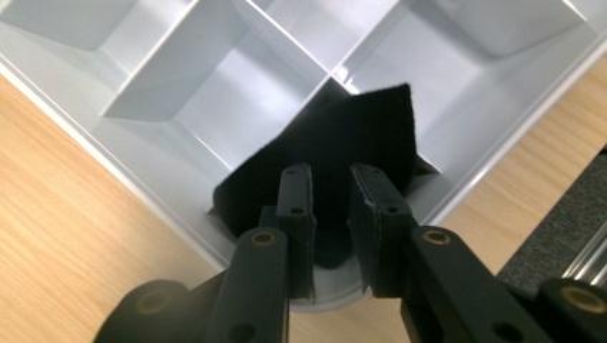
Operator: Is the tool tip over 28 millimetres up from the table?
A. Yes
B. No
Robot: A.
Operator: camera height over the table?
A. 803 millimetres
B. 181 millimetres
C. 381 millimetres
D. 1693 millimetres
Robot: B.
